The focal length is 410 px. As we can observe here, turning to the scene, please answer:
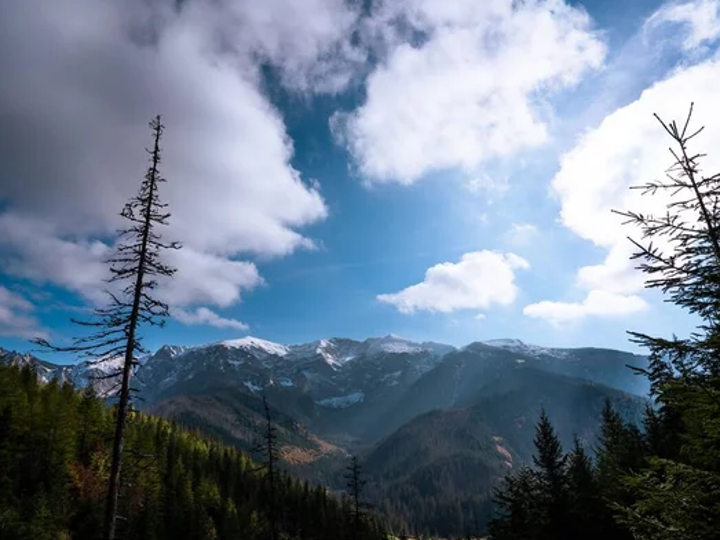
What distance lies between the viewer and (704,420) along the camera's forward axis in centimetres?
888

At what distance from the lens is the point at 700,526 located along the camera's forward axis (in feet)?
28.8

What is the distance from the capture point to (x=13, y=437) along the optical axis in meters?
57.4

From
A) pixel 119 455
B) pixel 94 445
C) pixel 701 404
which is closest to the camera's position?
pixel 701 404

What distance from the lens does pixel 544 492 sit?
962 inches

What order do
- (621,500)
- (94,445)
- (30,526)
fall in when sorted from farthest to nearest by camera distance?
1. (94,445)
2. (30,526)
3. (621,500)

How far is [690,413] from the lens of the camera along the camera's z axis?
9.86 metres

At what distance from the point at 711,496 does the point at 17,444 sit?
78.7 meters

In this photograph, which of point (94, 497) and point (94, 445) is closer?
point (94, 497)

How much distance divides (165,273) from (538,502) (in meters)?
23.3

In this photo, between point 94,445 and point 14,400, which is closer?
point 14,400

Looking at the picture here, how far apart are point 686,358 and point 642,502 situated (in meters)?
3.53

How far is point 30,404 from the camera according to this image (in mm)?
66869

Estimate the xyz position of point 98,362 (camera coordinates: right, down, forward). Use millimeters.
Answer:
(-10536, 3744, 16779)

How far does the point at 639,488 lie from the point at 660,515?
0.78 m

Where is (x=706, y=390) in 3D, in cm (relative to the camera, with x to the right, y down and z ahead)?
(714, 248, 846)

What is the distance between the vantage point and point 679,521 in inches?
358

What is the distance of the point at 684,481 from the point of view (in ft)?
31.2

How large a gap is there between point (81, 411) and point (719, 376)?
311 ft

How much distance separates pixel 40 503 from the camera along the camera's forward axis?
156ft

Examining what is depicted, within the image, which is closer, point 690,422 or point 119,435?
point 690,422

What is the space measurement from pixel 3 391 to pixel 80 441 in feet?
69.2

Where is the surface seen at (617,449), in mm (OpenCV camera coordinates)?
(22390, 15627, 35825)
